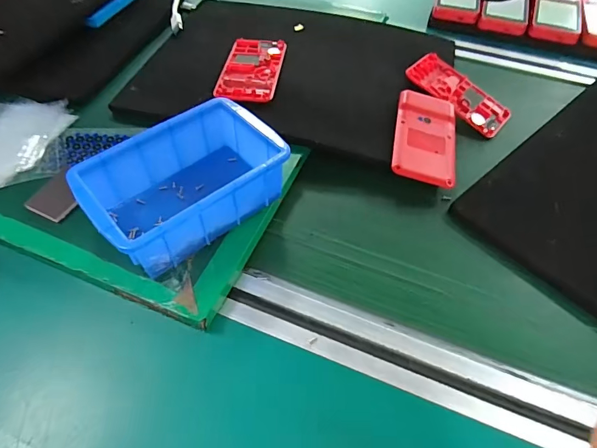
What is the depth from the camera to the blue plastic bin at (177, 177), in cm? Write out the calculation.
Edges: (101, 234), (267, 125)
Real size across the line of sight: about 16.4 cm
Apparent size = sqrt((267 - 101)^2 + (234 - 125)^2) = 199 px
Focal length: about 400 px
Depth = focal length * real size / apparent size = 400 * 16.4 / 199 = 33.0 cm
